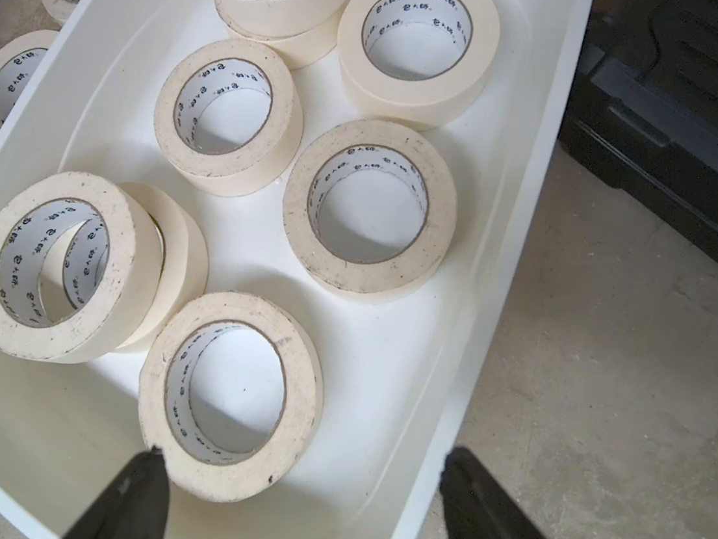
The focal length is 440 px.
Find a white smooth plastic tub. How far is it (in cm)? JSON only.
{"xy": [34, 428], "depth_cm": 28.5}
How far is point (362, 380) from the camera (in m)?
0.296
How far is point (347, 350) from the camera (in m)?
0.303
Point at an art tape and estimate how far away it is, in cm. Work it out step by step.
Pixel: (363, 146)
Opposite edges: (330, 288), (409, 129)
Apparent size = √((409 - 330)² + (288 - 129)²) = 178 px
Real size ≈ 11.6 cm
Depth = focal length × real size / apparent size = 440 × 11.6 / 178 = 28.7 cm
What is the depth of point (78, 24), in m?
0.320
